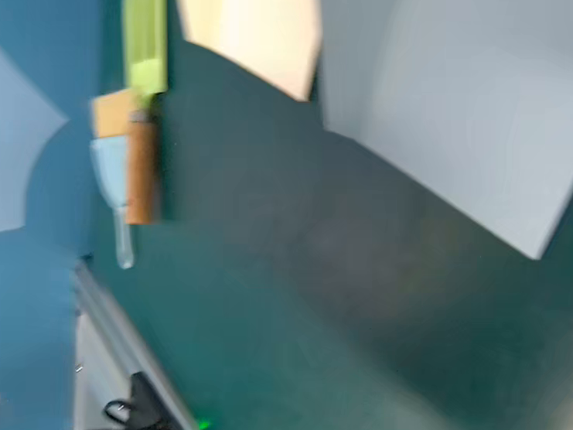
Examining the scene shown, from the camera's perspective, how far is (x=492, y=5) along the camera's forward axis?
0.205 meters

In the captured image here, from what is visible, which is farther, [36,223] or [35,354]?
[35,354]

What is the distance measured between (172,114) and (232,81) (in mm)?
97

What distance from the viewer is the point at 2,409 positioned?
0.737m

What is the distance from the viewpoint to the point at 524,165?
193 mm

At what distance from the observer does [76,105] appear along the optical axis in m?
0.634

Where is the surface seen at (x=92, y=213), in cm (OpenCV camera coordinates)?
(-23.8, 0.3, 69.3)

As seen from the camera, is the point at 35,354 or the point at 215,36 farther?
the point at 35,354

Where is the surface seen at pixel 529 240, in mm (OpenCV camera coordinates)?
(94, 9, 191)

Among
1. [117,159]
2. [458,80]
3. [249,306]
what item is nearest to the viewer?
[458,80]

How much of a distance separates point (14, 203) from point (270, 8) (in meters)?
0.449

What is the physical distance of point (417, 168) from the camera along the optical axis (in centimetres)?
23.7

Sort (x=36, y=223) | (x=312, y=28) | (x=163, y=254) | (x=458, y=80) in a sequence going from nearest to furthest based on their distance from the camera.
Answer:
1. (x=458, y=80)
2. (x=312, y=28)
3. (x=163, y=254)
4. (x=36, y=223)

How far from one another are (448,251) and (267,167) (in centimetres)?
14.8

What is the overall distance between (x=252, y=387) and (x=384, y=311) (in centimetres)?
14.8

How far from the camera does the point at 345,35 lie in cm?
25.4

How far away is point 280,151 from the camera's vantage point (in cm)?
32.7

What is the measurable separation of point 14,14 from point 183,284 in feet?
1.055

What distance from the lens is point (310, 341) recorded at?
30.5cm

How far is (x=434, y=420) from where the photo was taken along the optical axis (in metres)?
0.229

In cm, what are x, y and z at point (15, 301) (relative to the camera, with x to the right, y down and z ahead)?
(-33.4, 10.5, 69.1)

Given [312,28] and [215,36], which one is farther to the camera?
[215,36]

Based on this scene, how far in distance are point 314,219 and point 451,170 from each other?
0.099 meters
